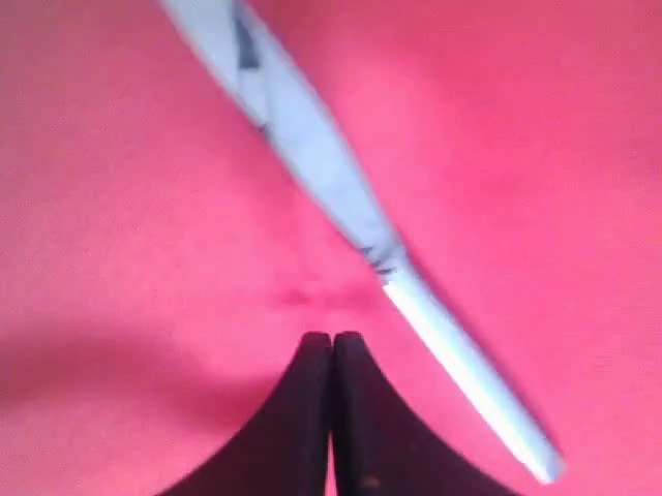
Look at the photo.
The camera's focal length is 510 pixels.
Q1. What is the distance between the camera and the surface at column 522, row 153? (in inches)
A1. 6.0

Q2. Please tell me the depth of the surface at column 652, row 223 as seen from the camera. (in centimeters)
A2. 16.5

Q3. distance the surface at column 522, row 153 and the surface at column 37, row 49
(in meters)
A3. 0.130

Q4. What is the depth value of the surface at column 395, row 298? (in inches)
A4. 6.1

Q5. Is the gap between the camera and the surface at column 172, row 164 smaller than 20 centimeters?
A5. yes

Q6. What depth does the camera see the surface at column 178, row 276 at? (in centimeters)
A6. 13.9

